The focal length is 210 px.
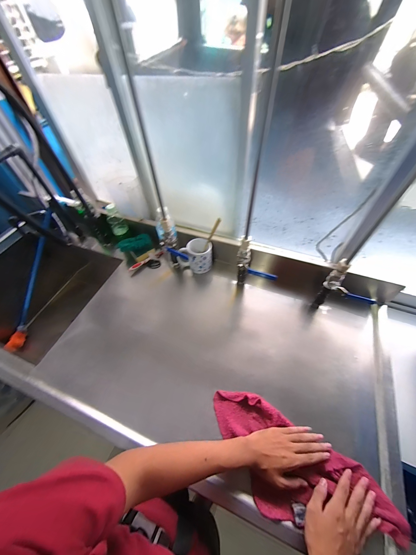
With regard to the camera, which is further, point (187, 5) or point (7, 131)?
point (187, 5)

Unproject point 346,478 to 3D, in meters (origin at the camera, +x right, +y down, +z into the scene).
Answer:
(0.272, 0.394, 0.422)

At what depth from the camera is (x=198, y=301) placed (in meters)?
0.846

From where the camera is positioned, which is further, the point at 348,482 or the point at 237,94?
the point at 237,94

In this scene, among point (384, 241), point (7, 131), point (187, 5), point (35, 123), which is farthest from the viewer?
point (187, 5)

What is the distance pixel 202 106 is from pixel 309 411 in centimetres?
80.5

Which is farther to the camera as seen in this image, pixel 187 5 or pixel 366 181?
pixel 187 5

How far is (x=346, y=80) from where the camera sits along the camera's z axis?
1.350ft

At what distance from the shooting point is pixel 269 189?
2.020 ft

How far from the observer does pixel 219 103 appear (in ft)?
1.737

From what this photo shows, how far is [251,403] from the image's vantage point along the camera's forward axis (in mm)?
512

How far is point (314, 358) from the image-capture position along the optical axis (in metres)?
0.579

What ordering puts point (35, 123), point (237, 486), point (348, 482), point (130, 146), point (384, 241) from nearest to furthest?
point (348, 482)
point (237, 486)
point (384, 241)
point (130, 146)
point (35, 123)

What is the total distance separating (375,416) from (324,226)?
0.490m

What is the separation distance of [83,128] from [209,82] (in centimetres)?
50.1

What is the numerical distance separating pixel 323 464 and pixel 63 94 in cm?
119.5

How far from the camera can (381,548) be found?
1.231ft

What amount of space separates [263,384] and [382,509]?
0.283 metres

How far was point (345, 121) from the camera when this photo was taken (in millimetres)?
453

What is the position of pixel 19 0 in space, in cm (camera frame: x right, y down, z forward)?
(-118.8, -174.9, 135.8)

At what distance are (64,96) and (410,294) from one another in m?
1.178

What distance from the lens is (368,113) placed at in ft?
1.405

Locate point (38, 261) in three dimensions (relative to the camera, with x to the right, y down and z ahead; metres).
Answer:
(-0.735, -0.069, 0.934)
